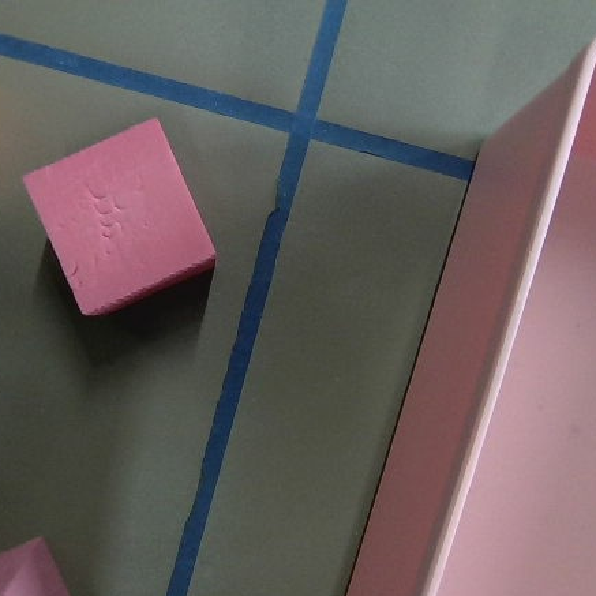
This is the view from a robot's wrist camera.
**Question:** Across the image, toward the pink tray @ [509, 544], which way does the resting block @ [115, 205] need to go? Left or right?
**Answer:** right

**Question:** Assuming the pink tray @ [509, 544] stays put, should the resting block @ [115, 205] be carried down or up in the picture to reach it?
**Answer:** down

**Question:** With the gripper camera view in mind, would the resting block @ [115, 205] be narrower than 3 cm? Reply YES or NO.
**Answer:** NO

